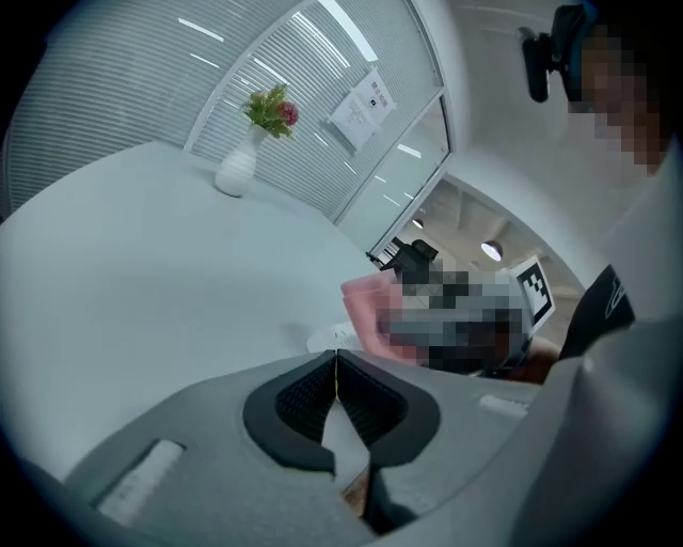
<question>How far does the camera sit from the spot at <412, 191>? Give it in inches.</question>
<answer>The depth is 73.5 in.</answer>
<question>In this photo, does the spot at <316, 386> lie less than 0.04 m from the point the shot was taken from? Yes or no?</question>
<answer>no</answer>
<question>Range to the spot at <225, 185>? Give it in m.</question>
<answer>About 0.350 m from the camera.</answer>
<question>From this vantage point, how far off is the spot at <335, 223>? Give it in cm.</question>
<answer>Around 140.6 cm.</answer>
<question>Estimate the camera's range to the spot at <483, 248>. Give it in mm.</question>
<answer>I'd estimate 2878 mm.</answer>
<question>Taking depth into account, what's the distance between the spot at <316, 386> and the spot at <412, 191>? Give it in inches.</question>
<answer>90.5 in</answer>
